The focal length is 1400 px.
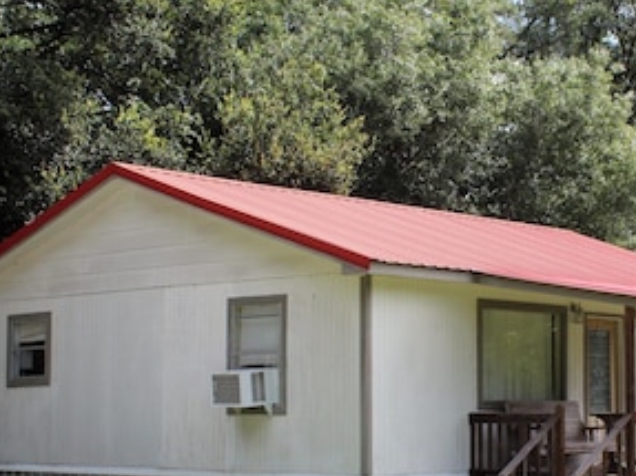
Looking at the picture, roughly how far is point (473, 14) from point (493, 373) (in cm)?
1674

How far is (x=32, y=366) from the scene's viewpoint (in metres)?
18.3

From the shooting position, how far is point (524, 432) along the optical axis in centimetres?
1532

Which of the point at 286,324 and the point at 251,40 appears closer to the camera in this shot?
the point at 286,324

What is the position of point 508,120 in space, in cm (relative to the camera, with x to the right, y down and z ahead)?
(406, -251, 2982)

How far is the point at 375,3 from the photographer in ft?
98.5

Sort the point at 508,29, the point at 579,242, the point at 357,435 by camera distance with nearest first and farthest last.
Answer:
the point at 357,435 < the point at 579,242 < the point at 508,29

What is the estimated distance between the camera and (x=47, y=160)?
958 inches

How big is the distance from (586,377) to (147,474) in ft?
18.0

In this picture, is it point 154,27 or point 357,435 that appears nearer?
point 357,435

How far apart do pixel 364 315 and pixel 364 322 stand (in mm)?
68

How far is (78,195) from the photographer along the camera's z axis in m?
17.3

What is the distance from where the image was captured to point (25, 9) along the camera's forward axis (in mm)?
24819

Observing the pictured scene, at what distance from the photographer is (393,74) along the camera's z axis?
92.3ft

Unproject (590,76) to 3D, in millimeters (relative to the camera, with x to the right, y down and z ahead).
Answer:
(5960, -3546, 30480)

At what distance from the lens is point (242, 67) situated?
2704cm

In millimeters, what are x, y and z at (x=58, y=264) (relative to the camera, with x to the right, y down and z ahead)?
(-3247, 343, 17955)

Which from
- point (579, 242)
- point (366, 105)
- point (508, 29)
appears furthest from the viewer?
point (508, 29)

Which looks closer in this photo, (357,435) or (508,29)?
(357,435)

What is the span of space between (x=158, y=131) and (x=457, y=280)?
1191 centimetres

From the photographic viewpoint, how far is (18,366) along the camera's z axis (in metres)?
18.5

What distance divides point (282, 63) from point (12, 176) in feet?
18.7

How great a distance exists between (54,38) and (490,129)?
9.10m
